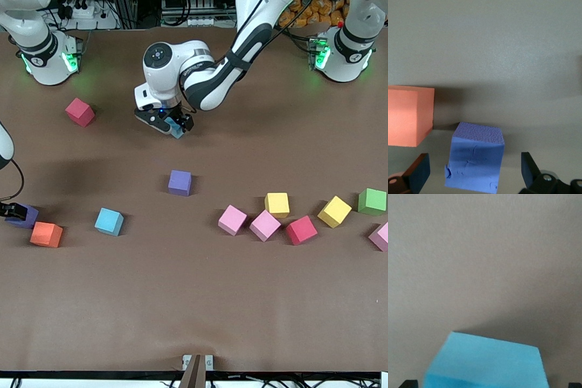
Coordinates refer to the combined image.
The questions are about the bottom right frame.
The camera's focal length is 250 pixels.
the camera and the spot at pixel (531, 316) less than 25 cm apart?
Answer:
yes
Quick one: depth of the spot at pixel (527, 293)?
Answer:
roughly 16.5 cm
Estimate how far from the lens the spot at pixel (500, 247) is.
Answer:
roughly 16.1 cm
Does the spot at pixel (507, 386) lie beyond 6 cm of the camera?
Answer:
yes
